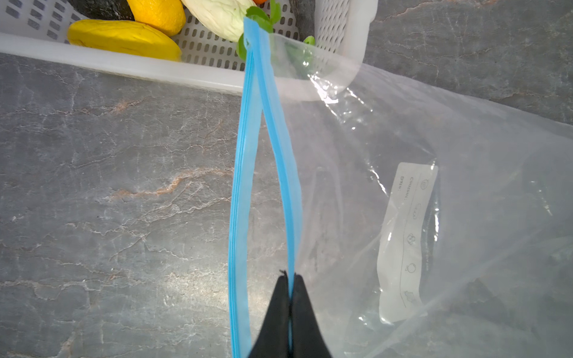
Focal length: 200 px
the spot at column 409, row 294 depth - 22.4 centimetres
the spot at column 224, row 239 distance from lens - 23.5 centimetres
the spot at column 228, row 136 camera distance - 24.2 centimetres
